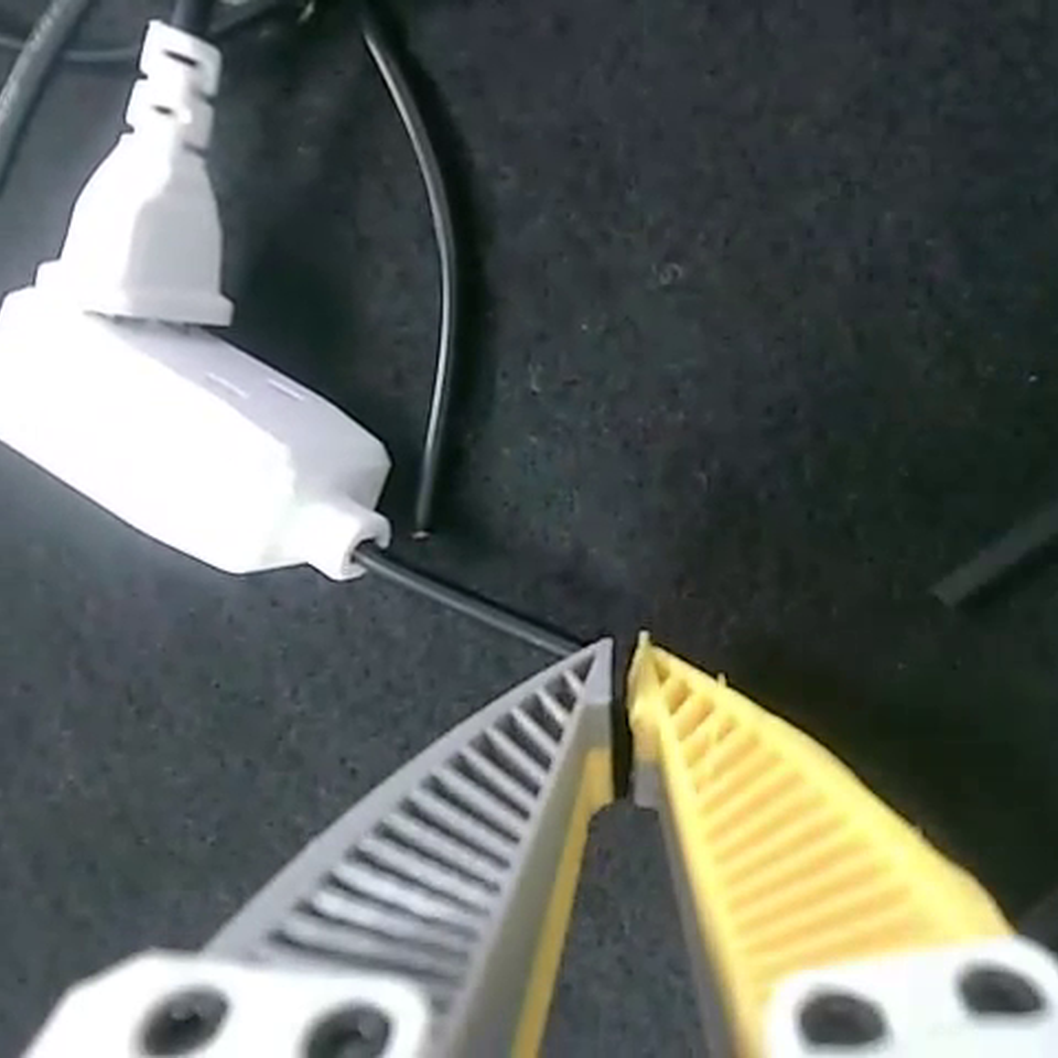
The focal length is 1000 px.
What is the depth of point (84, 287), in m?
0.133
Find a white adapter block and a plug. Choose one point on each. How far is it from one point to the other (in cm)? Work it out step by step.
White adapter block: pixel (190, 439), depth ≈ 12.9 cm
Plug: pixel (139, 258), depth ≈ 13.5 cm
Gap in the image plane ≈ 2.7 cm
Depth gap = 13.5 - 12.9 = 0.6 cm
Distance = √(gap in the image plane² + depth gap²) = √(2.7² + 0.6²) = 2.8 cm
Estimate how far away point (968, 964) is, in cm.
7.4
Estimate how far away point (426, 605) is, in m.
0.147
